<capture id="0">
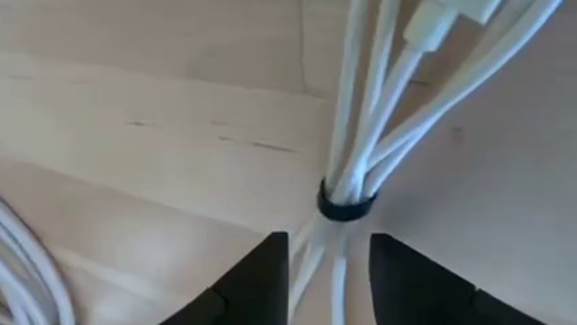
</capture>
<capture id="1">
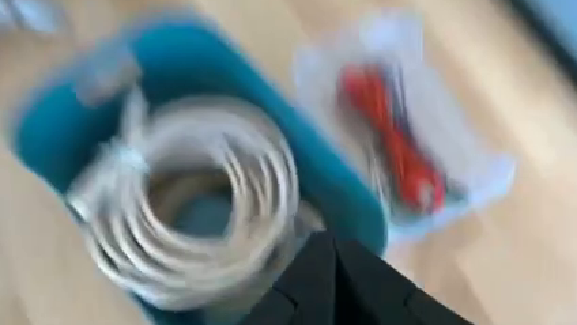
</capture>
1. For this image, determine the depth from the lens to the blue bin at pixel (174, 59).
400 millimeters
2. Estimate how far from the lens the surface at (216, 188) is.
421 millimeters
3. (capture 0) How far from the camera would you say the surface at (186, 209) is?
143 millimeters
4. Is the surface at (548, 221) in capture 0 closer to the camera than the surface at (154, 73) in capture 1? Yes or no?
Yes
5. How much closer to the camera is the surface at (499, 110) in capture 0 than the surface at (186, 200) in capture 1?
339 millimeters
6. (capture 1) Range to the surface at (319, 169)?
365 millimeters
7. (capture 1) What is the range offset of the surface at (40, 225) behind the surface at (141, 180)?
71 millimeters
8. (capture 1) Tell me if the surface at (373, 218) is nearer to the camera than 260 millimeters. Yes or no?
No
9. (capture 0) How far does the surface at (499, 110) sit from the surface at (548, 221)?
27 millimeters
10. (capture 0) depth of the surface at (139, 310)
200 millimeters
